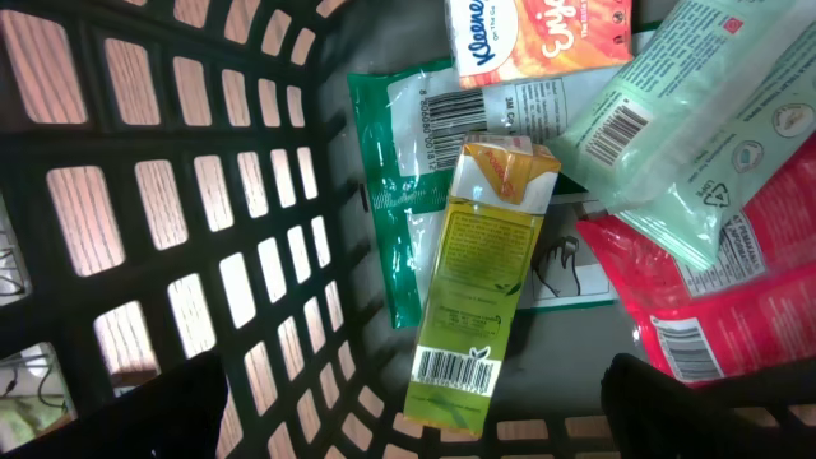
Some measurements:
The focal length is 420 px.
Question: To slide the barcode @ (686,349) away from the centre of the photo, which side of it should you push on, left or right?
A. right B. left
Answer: B

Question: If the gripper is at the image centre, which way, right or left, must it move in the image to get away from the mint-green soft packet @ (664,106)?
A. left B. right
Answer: A

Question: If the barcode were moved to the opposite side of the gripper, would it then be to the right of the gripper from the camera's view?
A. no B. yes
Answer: A

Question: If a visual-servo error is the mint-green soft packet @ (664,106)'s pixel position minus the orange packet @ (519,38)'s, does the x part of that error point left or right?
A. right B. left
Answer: A

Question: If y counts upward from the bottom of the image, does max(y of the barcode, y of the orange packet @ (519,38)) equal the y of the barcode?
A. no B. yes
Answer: A

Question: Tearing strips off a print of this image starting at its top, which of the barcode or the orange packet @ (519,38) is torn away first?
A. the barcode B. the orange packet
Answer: B

